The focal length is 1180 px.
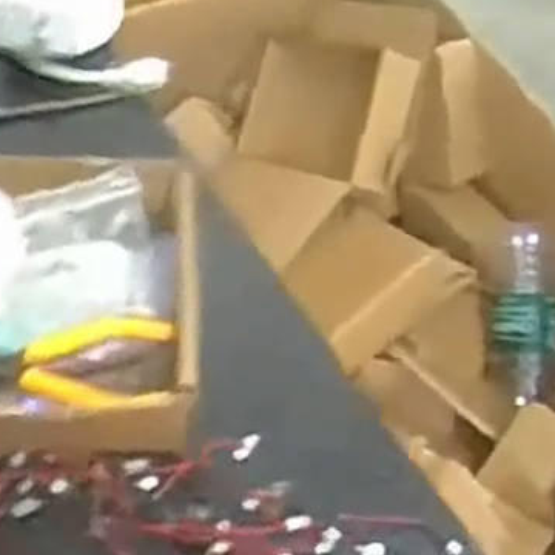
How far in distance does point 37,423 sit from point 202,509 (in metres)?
0.081

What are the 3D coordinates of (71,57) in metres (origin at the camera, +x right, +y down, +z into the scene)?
(-0.118, -0.126, 0.665)

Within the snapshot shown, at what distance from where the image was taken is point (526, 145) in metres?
1.110

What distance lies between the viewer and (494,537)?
936mm

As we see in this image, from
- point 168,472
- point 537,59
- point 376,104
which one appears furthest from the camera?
point 537,59

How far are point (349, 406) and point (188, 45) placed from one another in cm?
76.8

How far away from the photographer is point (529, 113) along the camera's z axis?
1126 millimetres

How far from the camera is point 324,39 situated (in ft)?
3.748

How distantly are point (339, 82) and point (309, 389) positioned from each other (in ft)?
2.073

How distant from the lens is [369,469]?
21.05 inches

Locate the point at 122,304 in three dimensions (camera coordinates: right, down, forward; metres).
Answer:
(-0.072, 0.012, 0.549)

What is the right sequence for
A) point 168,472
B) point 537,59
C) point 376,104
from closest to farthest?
1. point 168,472
2. point 376,104
3. point 537,59

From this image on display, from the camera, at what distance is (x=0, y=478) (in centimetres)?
51.4

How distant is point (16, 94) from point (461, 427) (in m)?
0.540

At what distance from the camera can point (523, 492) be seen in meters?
0.940

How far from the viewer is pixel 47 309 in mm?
538

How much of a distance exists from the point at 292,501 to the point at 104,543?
8.2cm

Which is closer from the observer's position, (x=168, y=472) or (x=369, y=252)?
(x=168, y=472)

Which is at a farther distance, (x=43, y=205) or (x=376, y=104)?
(x=376, y=104)

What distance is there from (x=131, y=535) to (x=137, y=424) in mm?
47

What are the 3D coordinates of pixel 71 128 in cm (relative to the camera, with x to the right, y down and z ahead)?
(-11.8, -8.5, 66.6)

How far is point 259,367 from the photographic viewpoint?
1.851ft
